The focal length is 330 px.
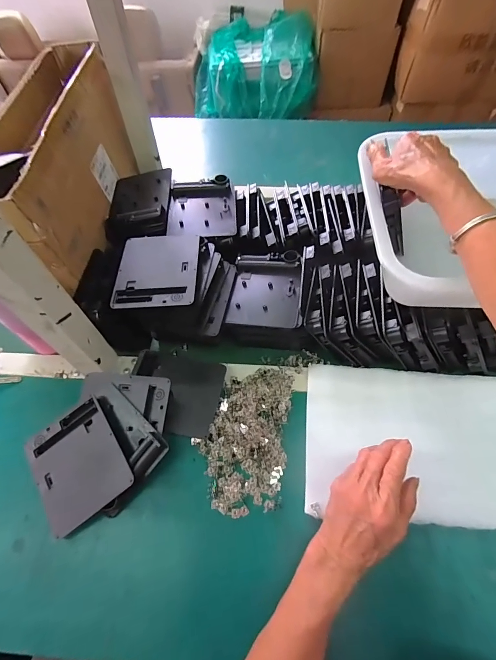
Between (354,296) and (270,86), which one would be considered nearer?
(354,296)

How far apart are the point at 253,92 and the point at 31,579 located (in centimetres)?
184.3

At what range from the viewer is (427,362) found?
18.87 inches

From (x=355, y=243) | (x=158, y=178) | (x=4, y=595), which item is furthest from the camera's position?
(x=158, y=178)

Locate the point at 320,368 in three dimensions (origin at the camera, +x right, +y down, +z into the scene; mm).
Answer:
(109, 58, 494)

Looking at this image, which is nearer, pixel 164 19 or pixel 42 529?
pixel 42 529

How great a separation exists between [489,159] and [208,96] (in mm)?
1601

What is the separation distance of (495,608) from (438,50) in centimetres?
188.2

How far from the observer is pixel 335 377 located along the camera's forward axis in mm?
492

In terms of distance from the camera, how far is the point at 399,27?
4.801ft

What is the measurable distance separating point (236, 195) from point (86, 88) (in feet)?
0.993

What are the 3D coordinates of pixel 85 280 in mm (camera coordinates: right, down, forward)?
(-243, -74, 491)

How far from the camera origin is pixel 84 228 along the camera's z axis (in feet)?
1.679

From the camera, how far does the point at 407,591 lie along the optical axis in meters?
0.375

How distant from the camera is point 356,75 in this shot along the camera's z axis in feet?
5.149

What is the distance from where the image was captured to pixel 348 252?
511 mm

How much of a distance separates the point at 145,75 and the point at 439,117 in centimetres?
147.3

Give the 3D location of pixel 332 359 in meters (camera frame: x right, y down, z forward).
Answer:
(0.128, 0.044, 0.497)

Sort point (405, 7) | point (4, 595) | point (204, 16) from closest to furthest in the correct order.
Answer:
point (4, 595) < point (405, 7) < point (204, 16)

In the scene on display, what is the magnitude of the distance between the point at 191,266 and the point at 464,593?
499 mm

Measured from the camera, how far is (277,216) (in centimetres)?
55.4

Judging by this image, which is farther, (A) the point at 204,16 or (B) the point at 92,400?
(A) the point at 204,16

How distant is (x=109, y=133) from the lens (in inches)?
24.06
